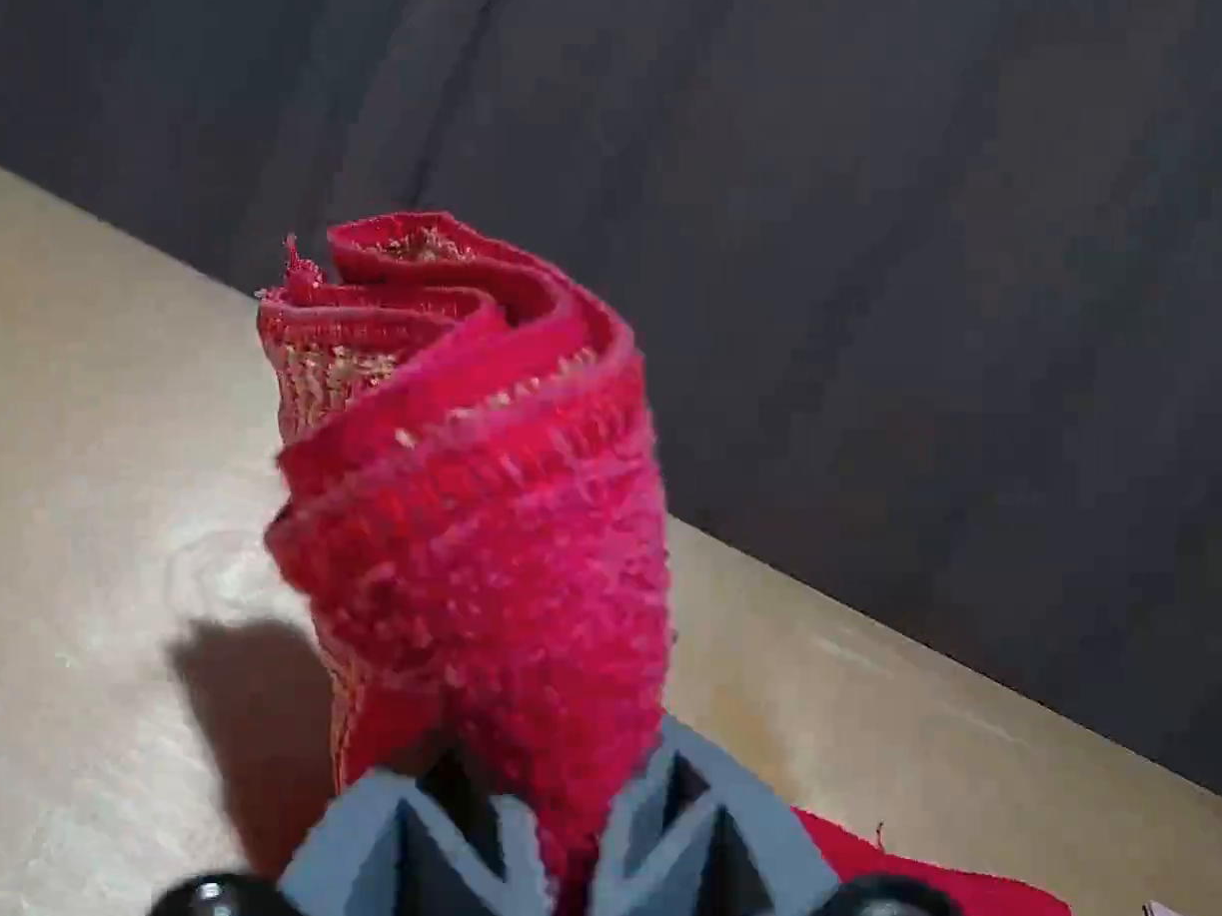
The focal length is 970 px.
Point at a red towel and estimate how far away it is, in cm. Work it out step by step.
Pixel: (496, 562)
Edge pixels: (281, 575), (668, 559)
Size in the image = sqrt((668 - 281)^2 + (575 - 559)^2) = 387 px
Actual size ≈ 4.2 cm
Distance from the camera = focal length * actual size / size in the image = 970 * 4.2 / 387 = 10.5 cm
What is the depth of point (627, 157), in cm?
94.0
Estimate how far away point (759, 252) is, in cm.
95.4
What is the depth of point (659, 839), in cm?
10.3
